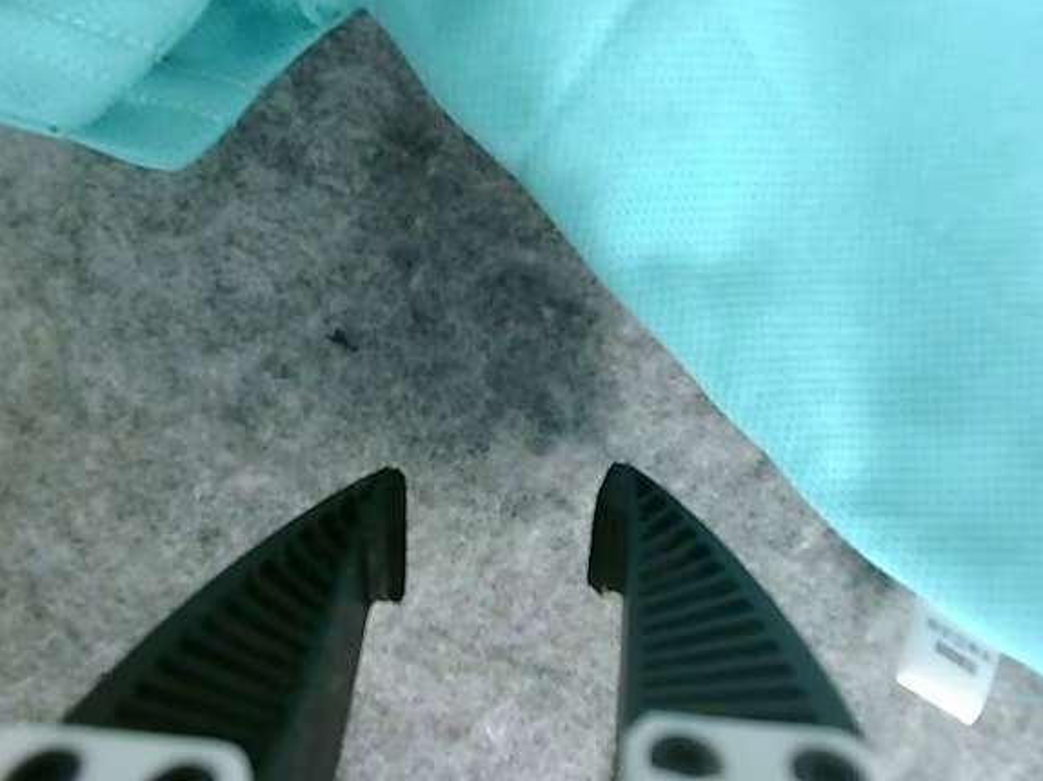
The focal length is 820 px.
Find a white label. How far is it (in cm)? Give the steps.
Location: (947, 658)
Edges: (905, 640), (989, 691)
Size in pixels = √((989 − 905)² + (691 − 640)²) = 98 px
Real size ≈ 1.6 cm
Distance = focal length × real size / size in pixels = 820 × 1.6 / 98 = 13.4 cm
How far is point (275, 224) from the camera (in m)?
0.138
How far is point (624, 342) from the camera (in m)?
0.142
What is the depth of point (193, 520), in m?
0.138
